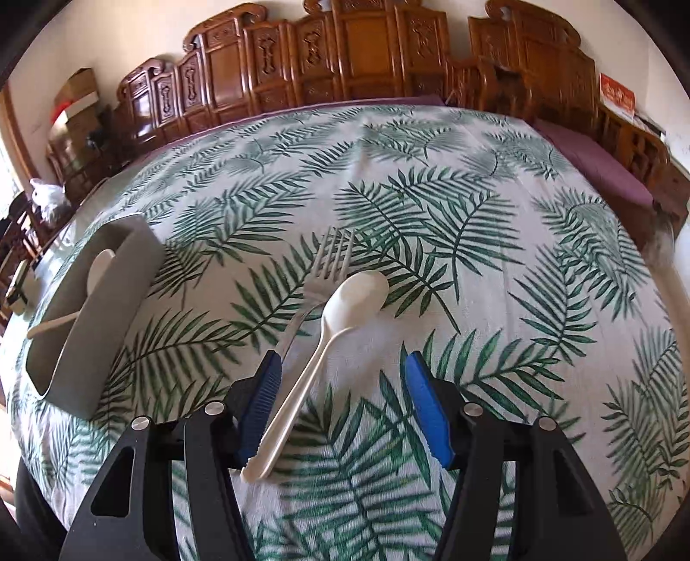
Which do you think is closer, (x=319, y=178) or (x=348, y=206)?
(x=348, y=206)

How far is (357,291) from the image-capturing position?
0.161 metres

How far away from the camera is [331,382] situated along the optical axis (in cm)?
14.2

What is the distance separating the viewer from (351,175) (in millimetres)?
273

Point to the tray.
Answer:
[99,311]

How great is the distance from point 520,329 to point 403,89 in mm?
1152

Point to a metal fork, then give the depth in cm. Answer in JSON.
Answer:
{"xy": [321, 276], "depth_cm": 18.8}

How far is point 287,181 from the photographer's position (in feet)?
0.936

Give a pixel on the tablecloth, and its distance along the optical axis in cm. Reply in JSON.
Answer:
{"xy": [475, 216], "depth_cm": 21.1}

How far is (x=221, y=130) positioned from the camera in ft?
1.766

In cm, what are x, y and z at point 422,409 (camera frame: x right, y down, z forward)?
(3.0, 4.5, 9.0)

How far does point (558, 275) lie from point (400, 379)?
0.511 ft

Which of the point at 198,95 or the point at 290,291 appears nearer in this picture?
the point at 290,291

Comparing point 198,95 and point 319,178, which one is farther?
point 198,95

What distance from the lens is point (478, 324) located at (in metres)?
0.150

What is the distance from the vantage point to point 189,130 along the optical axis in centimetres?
111.1

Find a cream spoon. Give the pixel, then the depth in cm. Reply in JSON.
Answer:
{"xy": [341, 311], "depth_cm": 15.6}

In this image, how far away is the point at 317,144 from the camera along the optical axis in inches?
13.55

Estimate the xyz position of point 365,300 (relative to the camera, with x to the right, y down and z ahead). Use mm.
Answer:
(13, 6, 159)

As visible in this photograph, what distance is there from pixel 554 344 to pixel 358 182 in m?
0.233

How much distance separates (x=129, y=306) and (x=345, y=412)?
0.211 metres
